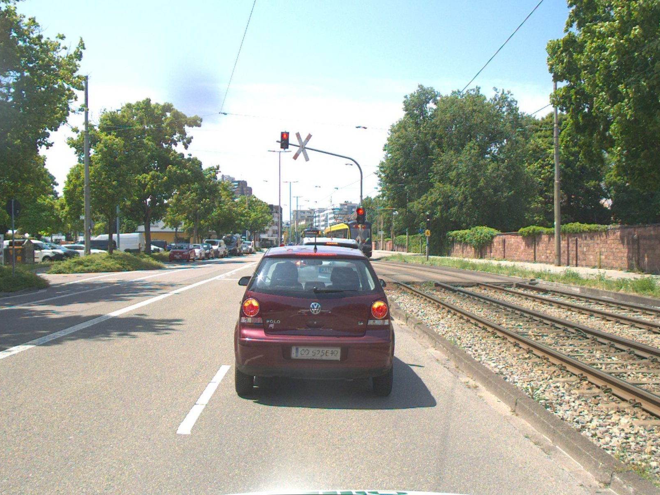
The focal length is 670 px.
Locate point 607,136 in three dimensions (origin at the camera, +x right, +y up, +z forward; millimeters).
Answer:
(12836, 4917, 31032)

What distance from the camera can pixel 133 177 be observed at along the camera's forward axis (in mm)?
48174

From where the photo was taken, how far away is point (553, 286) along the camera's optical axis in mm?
23597

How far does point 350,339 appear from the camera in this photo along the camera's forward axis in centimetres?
629

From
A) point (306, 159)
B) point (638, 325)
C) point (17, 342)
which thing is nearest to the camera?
point (17, 342)

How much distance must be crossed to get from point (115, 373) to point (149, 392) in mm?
1206

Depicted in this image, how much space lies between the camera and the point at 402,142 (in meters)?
72.6

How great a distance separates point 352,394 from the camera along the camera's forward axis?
6517mm

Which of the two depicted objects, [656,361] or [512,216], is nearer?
[656,361]

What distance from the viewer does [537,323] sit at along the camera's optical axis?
13.6 meters

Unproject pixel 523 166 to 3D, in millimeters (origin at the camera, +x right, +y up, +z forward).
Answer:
(21927, 8757, 75831)

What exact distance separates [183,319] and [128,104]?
4073cm

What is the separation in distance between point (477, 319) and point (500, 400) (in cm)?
685

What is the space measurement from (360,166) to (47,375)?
2491cm

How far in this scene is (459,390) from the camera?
23.6 feet

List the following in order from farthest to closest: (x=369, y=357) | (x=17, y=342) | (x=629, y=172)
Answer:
(x=629, y=172)
(x=17, y=342)
(x=369, y=357)

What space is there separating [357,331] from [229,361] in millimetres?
2770

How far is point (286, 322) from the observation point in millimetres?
6324

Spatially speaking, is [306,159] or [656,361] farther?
[306,159]

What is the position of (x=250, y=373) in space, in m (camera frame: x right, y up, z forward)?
(-0.78, -1.18, 6.52)

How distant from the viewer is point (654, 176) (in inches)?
1110

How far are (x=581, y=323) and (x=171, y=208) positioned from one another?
53.0 m

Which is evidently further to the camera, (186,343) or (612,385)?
(186,343)
